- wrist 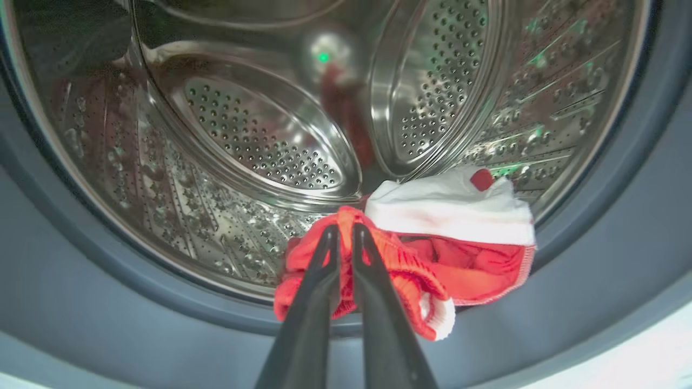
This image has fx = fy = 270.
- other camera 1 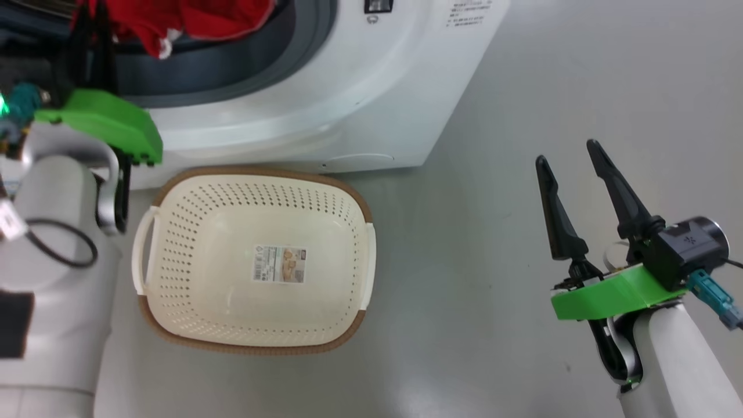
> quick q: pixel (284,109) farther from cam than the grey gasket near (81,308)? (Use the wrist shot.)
yes
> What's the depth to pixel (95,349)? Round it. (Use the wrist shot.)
0.11 meters
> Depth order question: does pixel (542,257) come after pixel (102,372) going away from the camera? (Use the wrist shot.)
yes
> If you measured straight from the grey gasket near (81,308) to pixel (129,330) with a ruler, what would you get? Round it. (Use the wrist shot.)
0.03 meters
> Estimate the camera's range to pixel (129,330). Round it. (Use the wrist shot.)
0.13 meters
